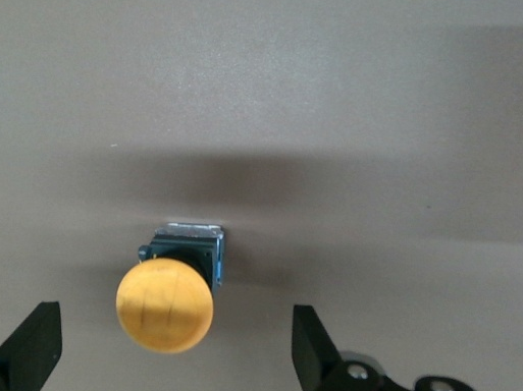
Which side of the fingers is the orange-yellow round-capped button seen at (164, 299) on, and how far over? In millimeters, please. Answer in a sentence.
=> Lining my fingers up with the orange-yellow round-capped button seen at (164, 299) takes a sideways move of 5 millimetres left.
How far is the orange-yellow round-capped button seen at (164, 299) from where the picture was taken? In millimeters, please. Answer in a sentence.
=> Relative to the camera, the orange-yellow round-capped button seen at (164, 299) sits at a depth of 151 millimetres.
